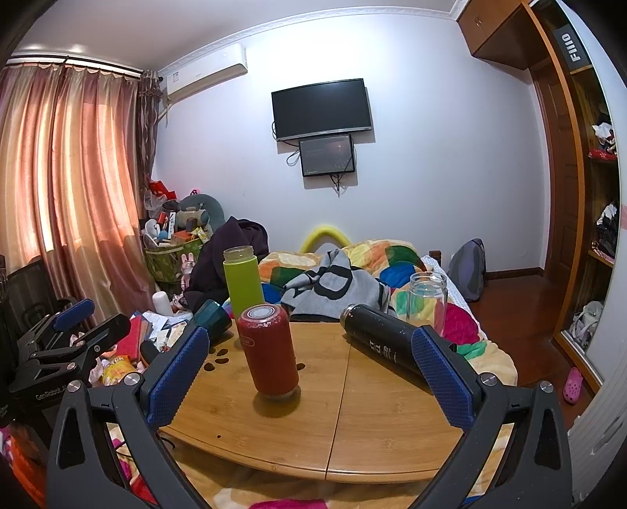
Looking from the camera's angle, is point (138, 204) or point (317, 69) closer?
point (317, 69)

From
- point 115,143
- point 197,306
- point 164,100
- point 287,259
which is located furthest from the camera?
point 164,100

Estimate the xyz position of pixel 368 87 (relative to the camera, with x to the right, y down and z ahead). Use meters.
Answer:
(0.474, -1.358, 1.503)

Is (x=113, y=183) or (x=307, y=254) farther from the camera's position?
(x=113, y=183)

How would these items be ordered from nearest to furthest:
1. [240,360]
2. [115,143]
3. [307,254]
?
1. [240,360]
2. [307,254]
3. [115,143]

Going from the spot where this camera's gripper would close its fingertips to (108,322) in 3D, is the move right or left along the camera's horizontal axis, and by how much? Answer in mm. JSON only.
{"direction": "left", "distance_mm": 146}

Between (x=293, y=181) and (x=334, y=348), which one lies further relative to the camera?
(x=293, y=181)

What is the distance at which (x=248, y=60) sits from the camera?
1583 millimetres

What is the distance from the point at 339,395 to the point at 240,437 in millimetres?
142

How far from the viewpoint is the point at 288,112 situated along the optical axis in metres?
1.641

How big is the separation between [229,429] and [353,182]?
71.30 inches

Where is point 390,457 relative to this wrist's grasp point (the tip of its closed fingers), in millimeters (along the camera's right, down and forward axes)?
(86, 170, 51)

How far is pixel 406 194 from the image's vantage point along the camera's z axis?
1729mm

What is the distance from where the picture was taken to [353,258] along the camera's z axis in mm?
1140

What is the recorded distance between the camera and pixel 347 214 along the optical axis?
1.881 meters

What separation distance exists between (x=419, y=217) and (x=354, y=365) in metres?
1.706

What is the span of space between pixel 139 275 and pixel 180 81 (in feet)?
6.033

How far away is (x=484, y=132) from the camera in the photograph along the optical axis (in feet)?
4.585

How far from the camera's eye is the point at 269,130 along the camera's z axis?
1.776m

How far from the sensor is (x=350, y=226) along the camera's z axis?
1907 millimetres

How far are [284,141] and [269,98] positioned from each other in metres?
0.433

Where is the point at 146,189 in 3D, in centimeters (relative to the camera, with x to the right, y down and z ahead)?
(-155.4, -68.0, 188.9)

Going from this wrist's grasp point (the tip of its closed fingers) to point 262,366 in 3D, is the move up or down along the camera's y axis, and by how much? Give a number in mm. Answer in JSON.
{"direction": "down", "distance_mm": 88}

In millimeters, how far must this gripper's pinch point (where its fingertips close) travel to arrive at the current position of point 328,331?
353

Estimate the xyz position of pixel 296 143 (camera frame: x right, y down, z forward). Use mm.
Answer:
(-89, -929, 1773)

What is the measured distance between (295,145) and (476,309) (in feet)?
6.162

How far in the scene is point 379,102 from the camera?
1532mm
